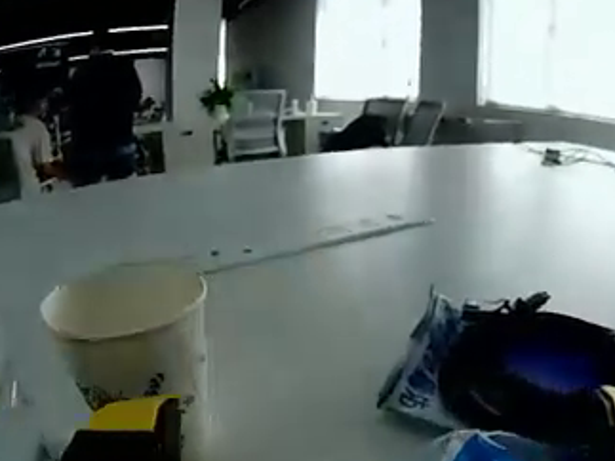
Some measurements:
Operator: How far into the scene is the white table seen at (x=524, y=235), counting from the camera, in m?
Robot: Approx. 0.43 m.
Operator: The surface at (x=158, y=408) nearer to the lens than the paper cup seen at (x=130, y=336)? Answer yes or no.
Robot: Yes.
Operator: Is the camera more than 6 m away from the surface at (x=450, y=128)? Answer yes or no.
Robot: No.
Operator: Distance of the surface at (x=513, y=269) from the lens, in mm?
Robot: Approx. 340 mm.
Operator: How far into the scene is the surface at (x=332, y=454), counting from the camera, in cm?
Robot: Approx. 17 cm.
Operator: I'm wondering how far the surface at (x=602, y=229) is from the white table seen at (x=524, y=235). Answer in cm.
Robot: Approx. 14 cm.
